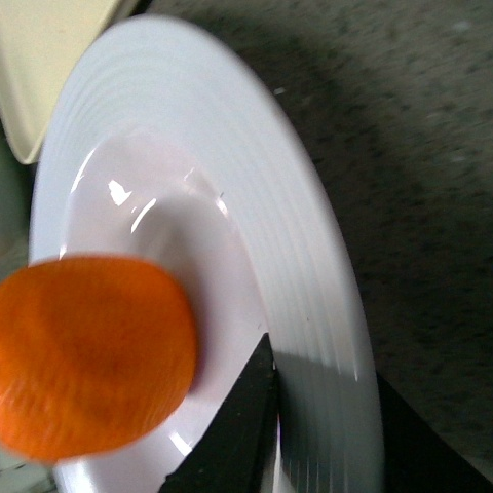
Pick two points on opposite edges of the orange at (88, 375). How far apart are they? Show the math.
Real size: about 6.2 cm
Edge pixels: (63, 259), (105, 450)
Size in pixels = sqrt((105 - 63)^2 + (450 - 259)^2) = 196 px
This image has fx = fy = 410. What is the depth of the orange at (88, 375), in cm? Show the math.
Distance from the camera = focal length * real size / size in pixels = 410 * 6.2 / 196 = 13.0 cm
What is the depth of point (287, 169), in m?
0.07
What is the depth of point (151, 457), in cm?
17.9
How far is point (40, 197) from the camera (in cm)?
19.9
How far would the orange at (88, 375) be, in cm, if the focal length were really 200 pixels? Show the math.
Distance from the camera = focal length * real size / size in pixels = 200 * 6.2 / 196 = 6.3 cm
